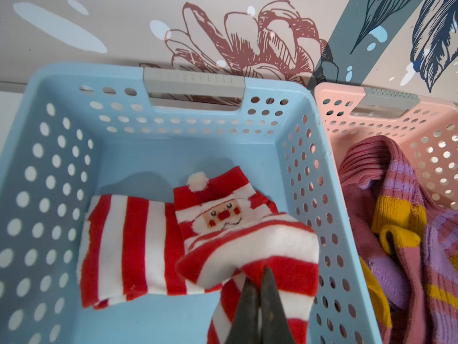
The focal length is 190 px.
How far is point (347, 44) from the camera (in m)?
0.241
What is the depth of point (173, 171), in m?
0.205
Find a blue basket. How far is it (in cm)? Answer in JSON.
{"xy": [92, 141], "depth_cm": 17.9}
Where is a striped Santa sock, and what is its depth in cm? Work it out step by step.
Pixel: (283, 248)
Edges: (185, 256), (318, 254)
Span in pixels = sqrt((318 - 185)**2 + (256 - 254)**2) = 133 px
Actual span ~ 6.8 cm
Distance from the camera = focal length * actual span / span in pixels = 190 * 6.8 / 133 = 9.7 cm
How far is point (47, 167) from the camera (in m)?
0.130
